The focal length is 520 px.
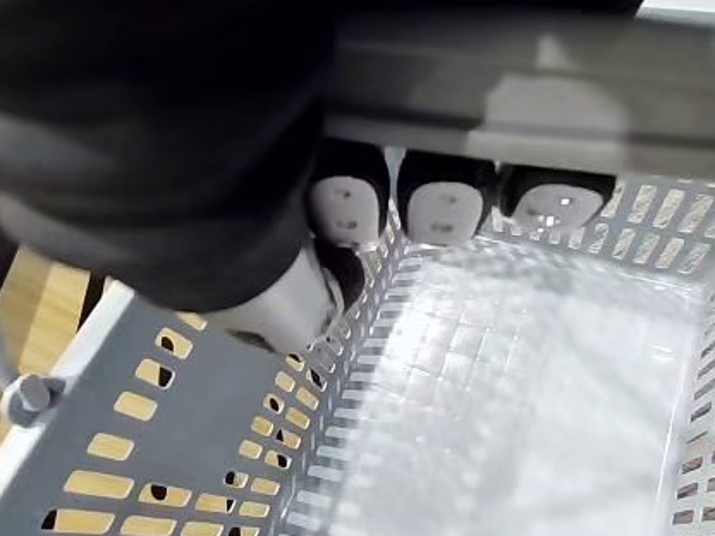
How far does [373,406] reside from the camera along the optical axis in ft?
1.072

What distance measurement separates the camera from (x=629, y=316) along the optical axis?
32.2cm

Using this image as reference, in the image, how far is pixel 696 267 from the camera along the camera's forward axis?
1.003 feet

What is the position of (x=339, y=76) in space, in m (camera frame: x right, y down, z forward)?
(-0.002, -0.023, 0.063)

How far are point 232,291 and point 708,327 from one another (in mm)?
308

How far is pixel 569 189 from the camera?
84mm

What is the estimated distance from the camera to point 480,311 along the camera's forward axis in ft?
1.116

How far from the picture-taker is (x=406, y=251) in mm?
371

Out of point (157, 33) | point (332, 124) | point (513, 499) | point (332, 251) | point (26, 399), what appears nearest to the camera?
point (157, 33)

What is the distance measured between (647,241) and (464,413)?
15.0 centimetres

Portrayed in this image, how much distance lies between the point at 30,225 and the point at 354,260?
65mm

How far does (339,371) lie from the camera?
32.4 centimetres

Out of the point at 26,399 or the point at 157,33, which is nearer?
the point at 157,33

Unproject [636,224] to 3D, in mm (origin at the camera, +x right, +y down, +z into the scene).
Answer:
(162, -25, 303)

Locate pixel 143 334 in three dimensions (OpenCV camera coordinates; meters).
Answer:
(-0.073, 0.022, 0.174)

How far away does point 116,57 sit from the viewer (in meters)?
0.044

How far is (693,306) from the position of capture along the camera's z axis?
1.030 feet

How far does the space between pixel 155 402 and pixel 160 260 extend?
0.146 meters

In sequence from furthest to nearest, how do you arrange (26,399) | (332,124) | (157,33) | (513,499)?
(513,499)
(26,399)
(332,124)
(157,33)

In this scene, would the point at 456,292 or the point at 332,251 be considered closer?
the point at 332,251

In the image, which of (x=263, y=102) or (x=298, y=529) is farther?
(x=298, y=529)

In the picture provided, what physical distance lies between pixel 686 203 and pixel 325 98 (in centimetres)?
27.9

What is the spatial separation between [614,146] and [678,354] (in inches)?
11.79
